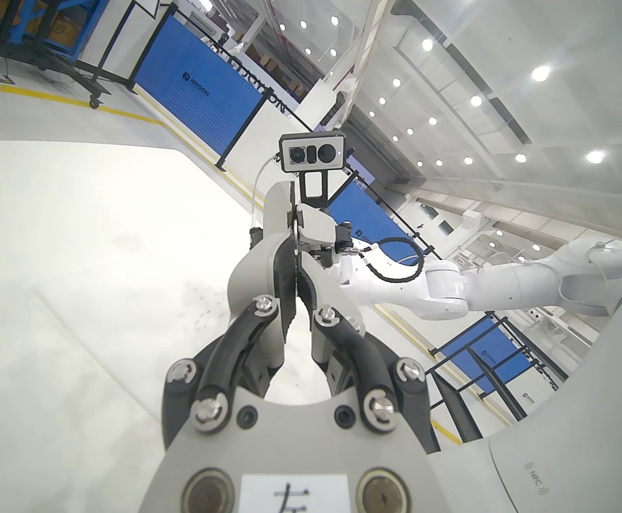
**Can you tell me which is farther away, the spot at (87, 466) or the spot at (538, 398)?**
the spot at (538, 398)

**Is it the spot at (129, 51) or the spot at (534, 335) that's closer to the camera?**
the spot at (129, 51)

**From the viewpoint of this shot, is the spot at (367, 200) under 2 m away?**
no

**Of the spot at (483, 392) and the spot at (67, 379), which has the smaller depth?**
the spot at (67, 379)

